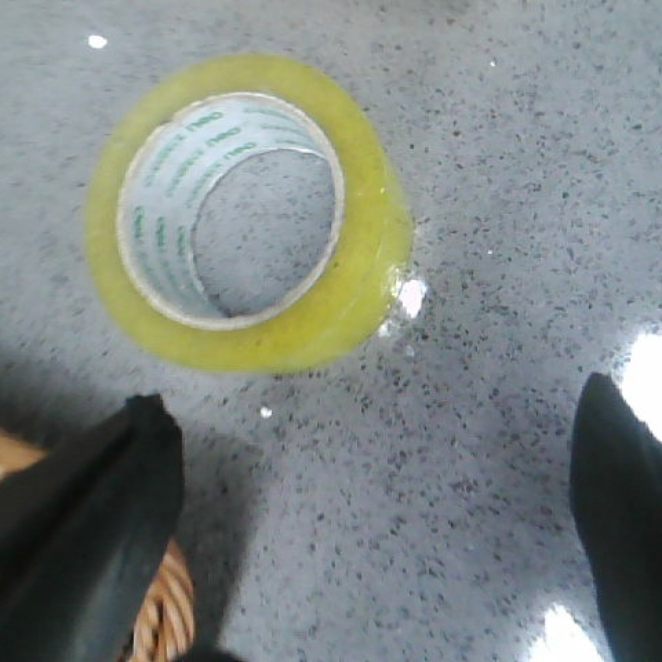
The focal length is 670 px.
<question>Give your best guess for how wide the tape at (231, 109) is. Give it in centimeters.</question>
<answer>The tape at (231, 109) has a width of 11.4 centimeters.</answer>
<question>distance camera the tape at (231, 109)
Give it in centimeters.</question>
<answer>The tape at (231, 109) is at a depth of 24.4 centimeters.</answer>
